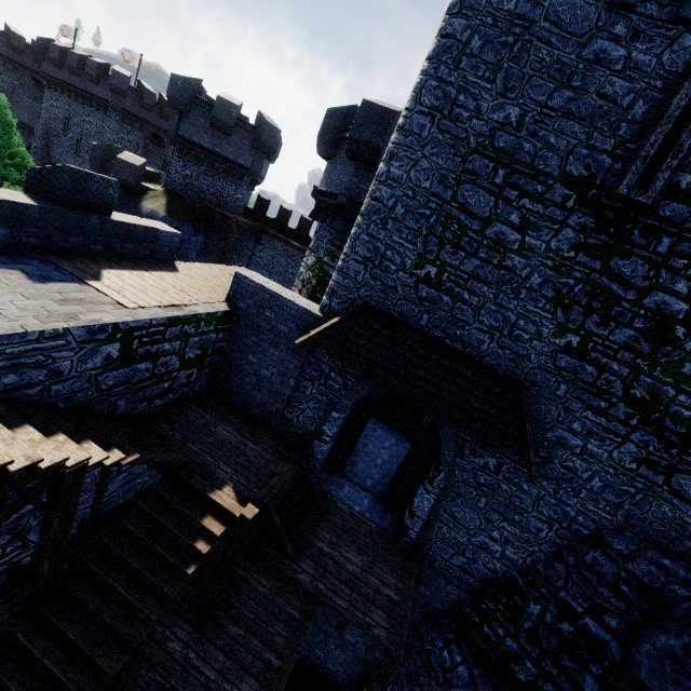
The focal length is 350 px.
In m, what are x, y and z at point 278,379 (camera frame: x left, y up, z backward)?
(1.99, -1.00, -10.20)

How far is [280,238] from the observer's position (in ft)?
83.6

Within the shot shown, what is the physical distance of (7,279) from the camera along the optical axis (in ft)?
21.0

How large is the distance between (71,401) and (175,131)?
2212cm

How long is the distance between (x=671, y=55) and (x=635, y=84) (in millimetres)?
652

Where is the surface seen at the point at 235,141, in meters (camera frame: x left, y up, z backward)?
(7.27, 13.50, -22.92)

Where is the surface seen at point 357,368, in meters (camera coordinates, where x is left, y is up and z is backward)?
(-0.34, -0.64, -9.47)

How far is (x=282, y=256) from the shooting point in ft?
84.7

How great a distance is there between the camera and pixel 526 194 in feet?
24.8

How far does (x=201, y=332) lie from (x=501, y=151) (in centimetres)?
838

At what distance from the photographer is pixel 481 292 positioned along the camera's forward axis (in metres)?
8.18

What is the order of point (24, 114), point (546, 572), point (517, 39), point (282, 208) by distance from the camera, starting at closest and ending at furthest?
point (517, 39) → point (546, 572) → point (282, 208) → point (24, 114)

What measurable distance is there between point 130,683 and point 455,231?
454 inches

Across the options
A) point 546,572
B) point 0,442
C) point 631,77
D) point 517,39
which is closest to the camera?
point 0,442

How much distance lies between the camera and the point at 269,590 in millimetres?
9375

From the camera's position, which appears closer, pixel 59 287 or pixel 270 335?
pixel 59 287

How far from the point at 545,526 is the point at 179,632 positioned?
894 centimetres

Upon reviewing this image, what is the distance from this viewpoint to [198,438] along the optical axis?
348 inches

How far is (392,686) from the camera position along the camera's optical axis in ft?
32.6

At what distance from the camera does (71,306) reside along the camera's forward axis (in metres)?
6.48

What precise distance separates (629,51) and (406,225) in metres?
5.15

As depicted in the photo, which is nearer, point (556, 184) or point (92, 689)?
point (92, 689)
